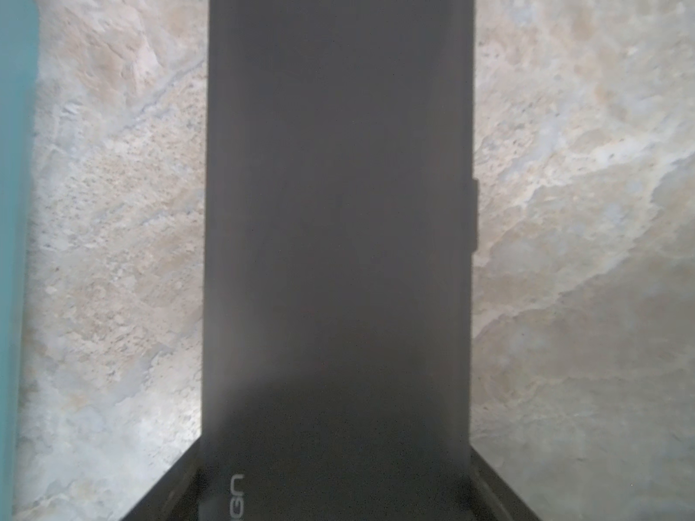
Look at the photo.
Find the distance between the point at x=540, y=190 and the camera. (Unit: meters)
Approximately 0.105 m.
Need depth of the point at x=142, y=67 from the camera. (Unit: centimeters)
The camera is 10.4 cm from the point at x=142, y=67.
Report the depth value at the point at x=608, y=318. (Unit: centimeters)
The camera is 10.3 cm from the point at x=608, y=318.
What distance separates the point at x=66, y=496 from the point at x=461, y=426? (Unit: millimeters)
About 137 mm apart.
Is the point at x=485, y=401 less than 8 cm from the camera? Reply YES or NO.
NO.
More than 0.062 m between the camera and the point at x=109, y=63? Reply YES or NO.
YES.
